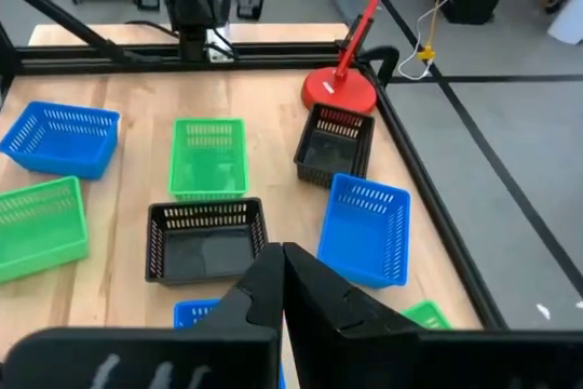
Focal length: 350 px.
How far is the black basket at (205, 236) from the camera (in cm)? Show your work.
Real size ~ 15.6 cm
Opposite edges: (147, 245), (266, 237)
Size in pixels = sqrt((266 - 147)**2 + (245 - 237)**2) = 119 px
Distance from the camera = focal length * real size / size in pixels = 350 * 15.6 / 119 = 45.9 cm
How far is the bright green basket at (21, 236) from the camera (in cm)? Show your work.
Real size ~ 11.5 cm
Opposite edges: (6, 192), (27, 274)
Size in pixels = sqrt((27 - 6)**2 + (274 - 192)**2) = 85 px
Distance from the camera = focal length * real size / size in pixels = 350 * 11.5 / 85 = 47.4 cm
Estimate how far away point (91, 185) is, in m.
0.54
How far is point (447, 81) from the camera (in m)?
2.07
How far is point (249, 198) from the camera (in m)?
0.48
